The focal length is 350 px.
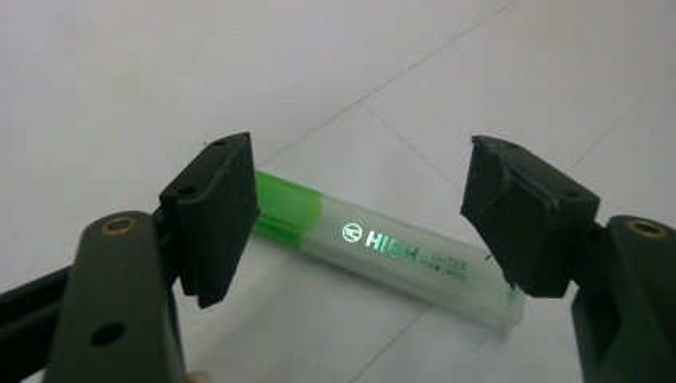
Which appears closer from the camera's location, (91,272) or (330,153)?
(91,272)

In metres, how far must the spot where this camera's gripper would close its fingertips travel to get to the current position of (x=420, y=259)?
0.041

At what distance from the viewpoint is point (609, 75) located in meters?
0.184

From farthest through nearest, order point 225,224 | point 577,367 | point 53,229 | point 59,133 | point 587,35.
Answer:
point 587,35
point 59,133
point 53,229
point 577,367
point 225,224

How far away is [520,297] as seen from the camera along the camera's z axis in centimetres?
11.8

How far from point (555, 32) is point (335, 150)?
0.499 feet

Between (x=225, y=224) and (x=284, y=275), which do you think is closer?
(x=225, y=224)

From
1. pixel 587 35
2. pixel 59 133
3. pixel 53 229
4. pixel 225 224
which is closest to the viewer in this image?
pixel 225 224

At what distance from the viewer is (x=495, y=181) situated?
9.3 centimetres

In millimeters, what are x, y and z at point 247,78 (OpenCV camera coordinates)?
(-49, -61, 186)

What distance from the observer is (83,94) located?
0.180 m

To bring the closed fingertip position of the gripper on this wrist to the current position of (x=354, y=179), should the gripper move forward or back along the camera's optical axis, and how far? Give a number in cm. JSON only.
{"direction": "forward", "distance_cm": 4.8}

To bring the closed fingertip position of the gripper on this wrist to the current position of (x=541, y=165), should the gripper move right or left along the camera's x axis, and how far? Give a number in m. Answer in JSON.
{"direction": "right", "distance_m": 0.047}

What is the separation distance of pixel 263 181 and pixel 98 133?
9.5 centimetres

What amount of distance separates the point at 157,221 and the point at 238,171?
0.085 ft

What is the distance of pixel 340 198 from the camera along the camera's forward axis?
0.152m

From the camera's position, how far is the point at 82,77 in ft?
0.611

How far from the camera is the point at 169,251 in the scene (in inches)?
3.04

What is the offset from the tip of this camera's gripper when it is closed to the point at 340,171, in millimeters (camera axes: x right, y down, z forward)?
(-4, -5, 50)

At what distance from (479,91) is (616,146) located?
0.068 m

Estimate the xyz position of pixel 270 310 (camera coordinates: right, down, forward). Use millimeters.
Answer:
(-25, 44, 129)

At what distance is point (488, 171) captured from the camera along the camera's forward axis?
96 millimetres

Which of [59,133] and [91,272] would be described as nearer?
[91,272]

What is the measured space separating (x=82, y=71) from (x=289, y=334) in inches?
7.16

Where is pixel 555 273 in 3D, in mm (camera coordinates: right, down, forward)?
(50, 19, 79)

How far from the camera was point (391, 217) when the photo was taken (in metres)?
0.134

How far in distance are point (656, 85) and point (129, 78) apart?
0.916 feet
